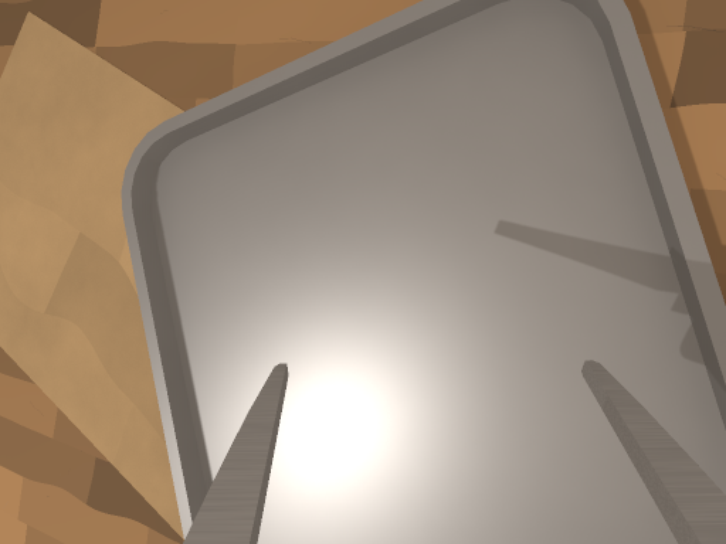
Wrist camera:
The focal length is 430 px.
The 3D distance between the tray near x=433, y=279 and pixel x=390, y=48 comes to 118mm.
The camera's distance to pixel x=214, y=451 comes out to 250mm.
Looking through the camera, pixel x=285, y=463 is about 235mm away.
Of pixel x=390, y=48 and pixel x=669, y=262, the shallower in depth is pixel x=669, y=262.
A string stretched from pixel x=383, y=343 to pixel x=214, y=451 would measure 121mm.
In this image, the depth of the tray near x=433, y=279 is roughly 211mm.
From the lens, pixel x=383, y=343 is about 218mm away.
